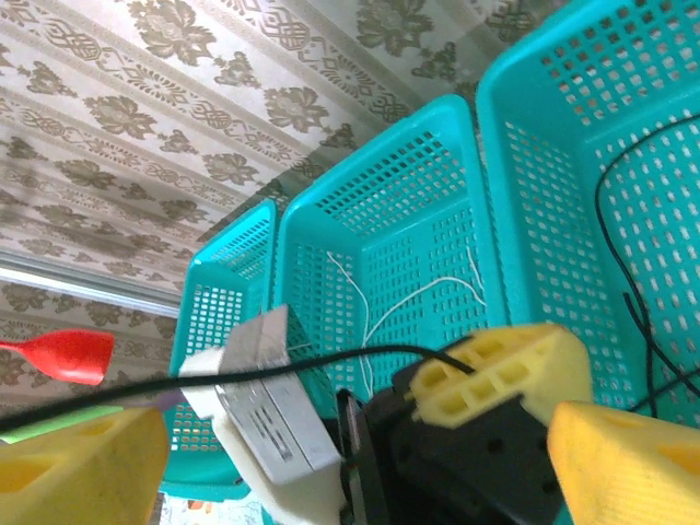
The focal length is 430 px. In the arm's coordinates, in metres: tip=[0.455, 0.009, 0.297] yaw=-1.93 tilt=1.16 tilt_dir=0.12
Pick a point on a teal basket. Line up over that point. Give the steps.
Teal basket: at (399, 212)
Going straight down, the gripper lands at: (509, 444)
Error right in the image ≈ -0.180 m
Error up in the image ≈ 0.273 m
Image right, in the arm's axes = (cos(yaw), sin(yaw)) = (cos(-1.93), sin(-1.93)) = (-0.352, -0.936)
Image up, in the arm's axes = (-sin(yaw), cos(yaw)) = (0.936, -0.352)
Move = error right × image right + error up × image up = -0.180 × (-0.352, -0.936) + 0.273 × (0.936, -0.352) = (0.319, 0.072) m
Target = tip + move = (0.455, 0.009) + (0.319, 0.072) = (0.774, 0.081) m
Length of the move = √(0.319² + 0.072²) = 0.327 m
Lined up before moving (within 0.02 m)? 0.327 ≥ 0.02, so no
